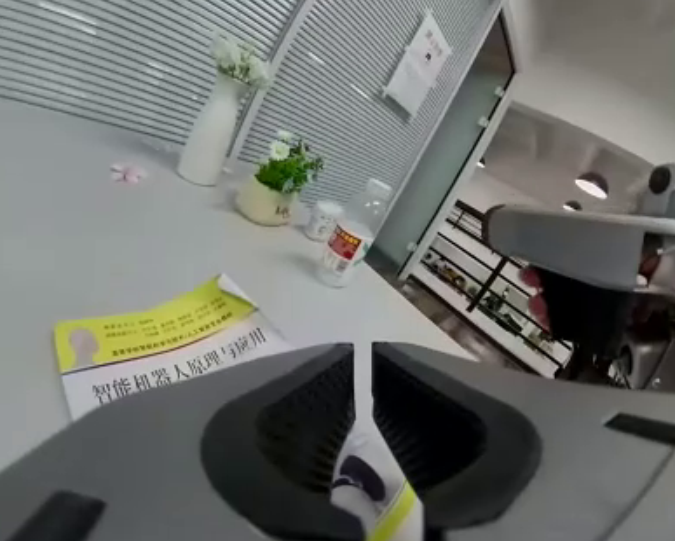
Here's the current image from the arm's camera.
<question>depth of the spot at (x=248, y=119)
a) 169.9 cm b) 50.6 cm c) 113.5 cm d) 75.8 cm</question>
<answer>d</answer>
<question>Straight-line distance, the spot at (x=433, y=46) to the spot at (x=548, y=192)?
a) 671.3 cm b) 417.6 cm</question>
<answer>b</answer>
<question>How far is the spot at (x=562, y=35) away from the spot at (x=248, y=119)?
a) 515.9 cm b) 1456.2 cm c) 307.1 cm d) 866.8 cm</question>
<answer>c</answer>
<question>Guess how far the spot at (x=145, y=245) is from the lens.
a) 31.0 cm b) 15.0 cm c) 64.0 cm d) 131.9 cm</question>
<answer>a</answer>
<question>Tell me how far into the scene the spot at (x=484, y=13) sits, measured from the camera.
a) 215.9 cm b) 99.3 cm</question>
<answer>b</answer>
<question>Next: the spot at (x=548, y=192) or the spot at (x=433, y=46), which is closer to the camera?
a) the spot at (x=548, y=192) b) the spot at (x=433, y=46)</question>
<answer>b</answer>
